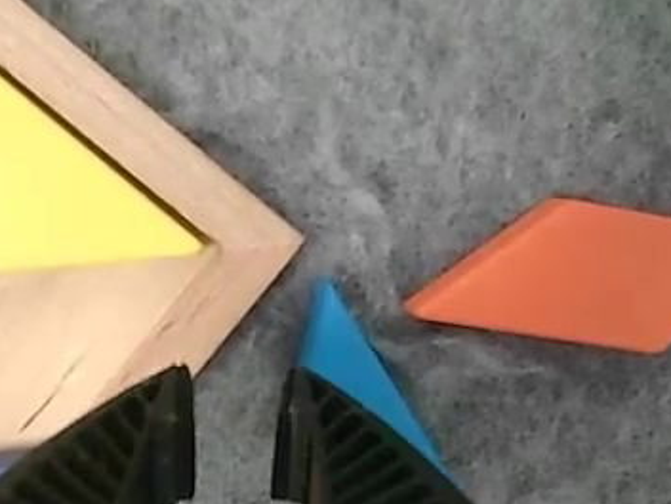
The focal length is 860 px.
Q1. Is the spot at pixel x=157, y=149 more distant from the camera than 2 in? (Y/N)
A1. Y

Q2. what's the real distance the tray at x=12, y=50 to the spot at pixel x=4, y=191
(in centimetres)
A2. 2

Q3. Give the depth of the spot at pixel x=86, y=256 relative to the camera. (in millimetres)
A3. 140

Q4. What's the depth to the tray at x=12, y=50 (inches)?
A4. 5

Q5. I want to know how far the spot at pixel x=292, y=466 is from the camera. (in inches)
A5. 5

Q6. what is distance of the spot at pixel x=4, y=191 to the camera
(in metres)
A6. 0.14

